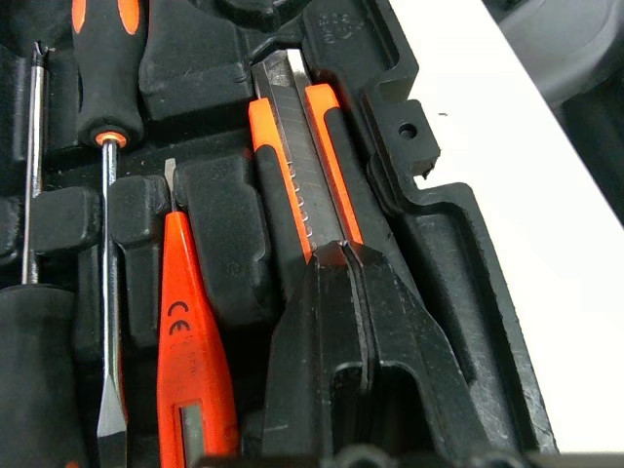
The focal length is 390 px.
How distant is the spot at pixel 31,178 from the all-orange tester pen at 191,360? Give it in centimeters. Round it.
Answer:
I get 8 cm.
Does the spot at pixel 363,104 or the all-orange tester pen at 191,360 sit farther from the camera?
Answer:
the spot at pixel 363,104
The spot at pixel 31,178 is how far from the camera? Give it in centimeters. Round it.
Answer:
About 12 cm.
